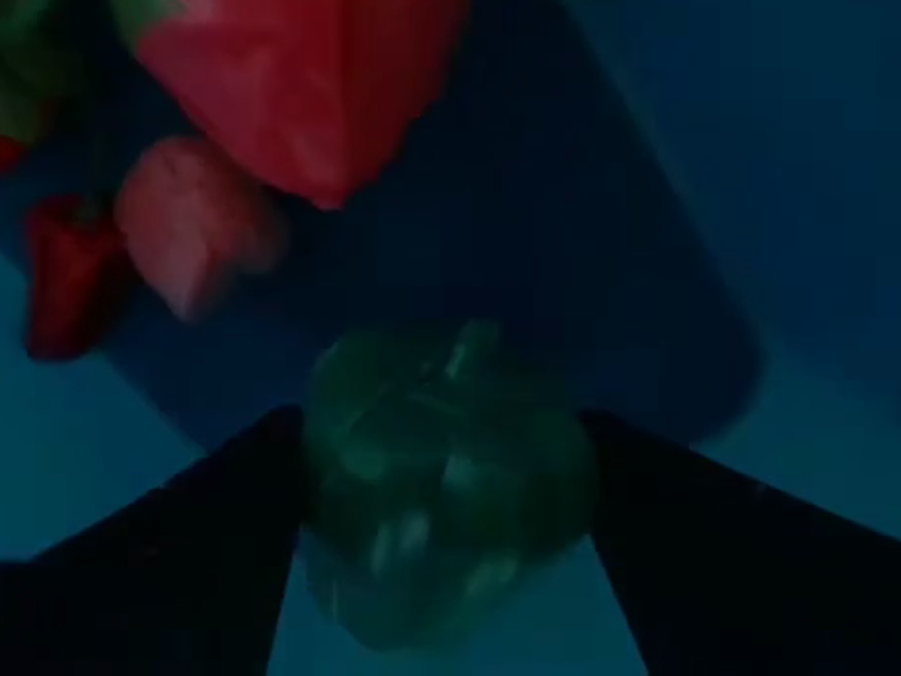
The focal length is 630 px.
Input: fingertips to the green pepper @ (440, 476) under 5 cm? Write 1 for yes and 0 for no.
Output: 1
